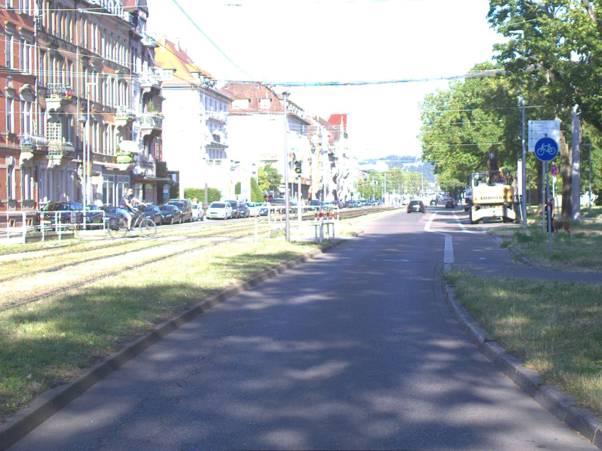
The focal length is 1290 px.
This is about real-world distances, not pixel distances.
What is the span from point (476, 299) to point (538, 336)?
5036 mm

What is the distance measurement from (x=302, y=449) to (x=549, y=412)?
7.90ft

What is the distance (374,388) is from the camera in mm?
10636

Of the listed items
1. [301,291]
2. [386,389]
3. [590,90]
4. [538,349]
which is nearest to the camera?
[386,389]

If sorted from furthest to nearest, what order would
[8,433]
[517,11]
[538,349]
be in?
[517,11] > [538,349] > [8,433]

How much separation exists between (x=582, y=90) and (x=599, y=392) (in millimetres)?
40792

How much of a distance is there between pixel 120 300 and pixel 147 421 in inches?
293

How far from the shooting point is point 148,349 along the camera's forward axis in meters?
12.9

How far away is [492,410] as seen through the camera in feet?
32.0

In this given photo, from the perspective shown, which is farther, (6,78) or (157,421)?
(6,78)

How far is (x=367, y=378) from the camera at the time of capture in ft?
37.3

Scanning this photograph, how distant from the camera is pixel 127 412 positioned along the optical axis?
9.51 m

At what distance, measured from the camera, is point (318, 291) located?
70.2 ft

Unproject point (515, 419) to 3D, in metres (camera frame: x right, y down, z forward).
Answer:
(1.55, 1.40, 9.30)

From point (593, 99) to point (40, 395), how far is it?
42208mm

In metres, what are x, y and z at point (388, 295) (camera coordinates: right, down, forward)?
(1.39, 1.12, 20.62)

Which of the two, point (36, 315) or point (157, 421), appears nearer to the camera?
point (157, 421)

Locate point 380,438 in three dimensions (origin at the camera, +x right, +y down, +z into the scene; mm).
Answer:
(528, 1412, 8608)

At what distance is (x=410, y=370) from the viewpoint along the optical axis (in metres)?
11.9

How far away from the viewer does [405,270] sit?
27419 mm

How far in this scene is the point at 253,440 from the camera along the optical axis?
8514mm

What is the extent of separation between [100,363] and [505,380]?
352cm

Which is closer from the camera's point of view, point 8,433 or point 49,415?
point 8,433
